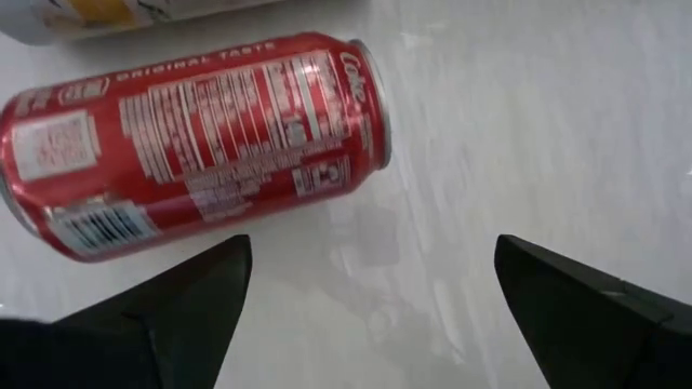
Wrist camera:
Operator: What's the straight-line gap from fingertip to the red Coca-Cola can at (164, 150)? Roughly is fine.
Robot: 3 inches.
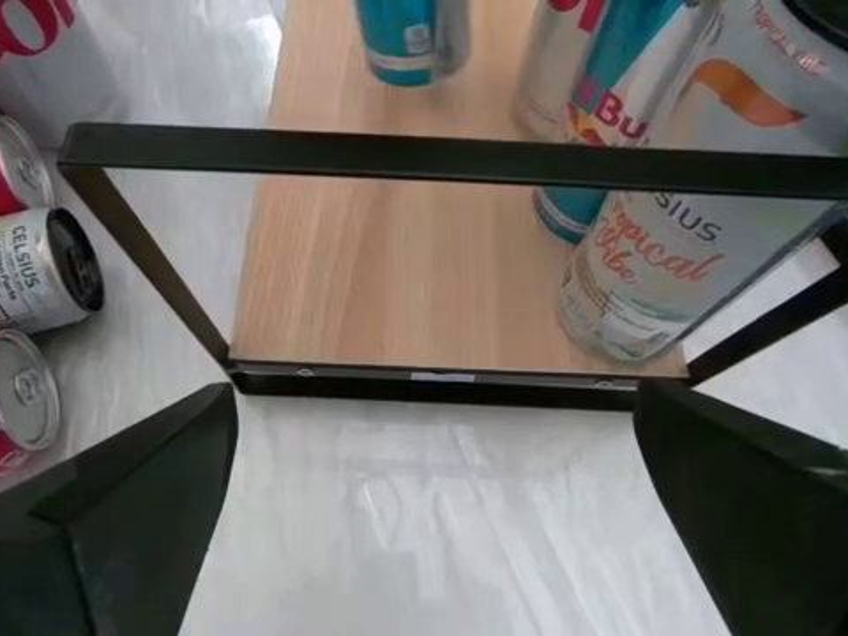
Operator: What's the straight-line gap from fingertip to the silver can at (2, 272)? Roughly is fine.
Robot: 9 inches.
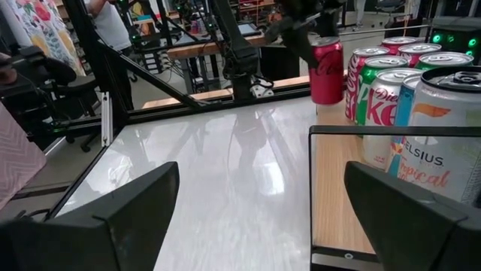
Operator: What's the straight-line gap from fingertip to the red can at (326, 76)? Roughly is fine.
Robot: 16 inches.
